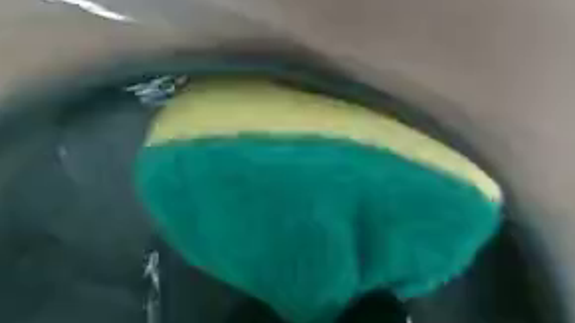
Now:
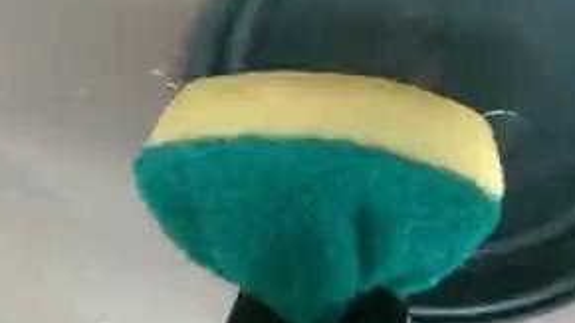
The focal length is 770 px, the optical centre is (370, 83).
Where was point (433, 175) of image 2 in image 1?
moved
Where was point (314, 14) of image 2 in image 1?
[43, 234]
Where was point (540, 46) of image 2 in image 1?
hidden
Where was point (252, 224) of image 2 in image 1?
moved
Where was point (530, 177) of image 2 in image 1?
out of view
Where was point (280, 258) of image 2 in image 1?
moved
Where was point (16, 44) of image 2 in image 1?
out of view
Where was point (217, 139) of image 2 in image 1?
moved
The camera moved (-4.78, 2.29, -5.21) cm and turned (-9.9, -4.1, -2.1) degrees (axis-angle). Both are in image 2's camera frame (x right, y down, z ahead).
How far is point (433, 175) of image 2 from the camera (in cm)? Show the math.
Same point in image 1: it moved, so can't triangulate
Depth by eye ≈ 13.8 cm
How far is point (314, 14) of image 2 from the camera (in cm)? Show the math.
Same point in image 1: (43, 234)
Lens distortion: small
With the camera's turn undone = (43, 234) rotated by (9.9, 4.1, 2.1) degrees = (109, 86)
Disparity in x = 109 - 314 = -205 px
Pixels from centre = 109 - 370 = -261 px
Depth = (focal length · move right - pixels from centre · move ahead) / disparity = (770 · (-4.78) - (-261) · (-5.21)) / (-205) = (-3680.6 - 1359.81) / (-205) = -5040.41 / (-205) = 24.6 cm
